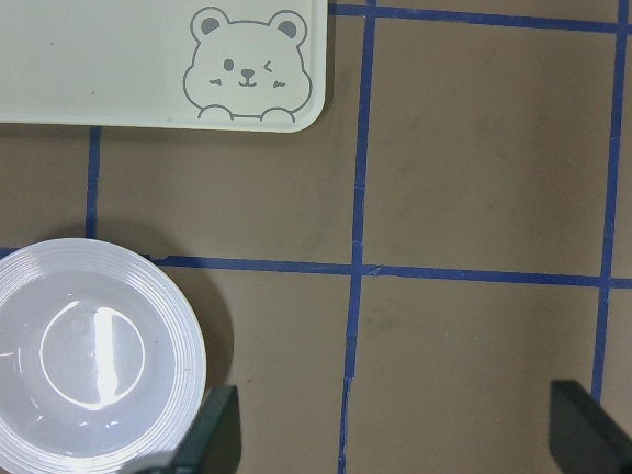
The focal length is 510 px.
left/right shift for the round plate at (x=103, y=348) (cm; positive means right): -24
the round plate camera depth (cm): 47
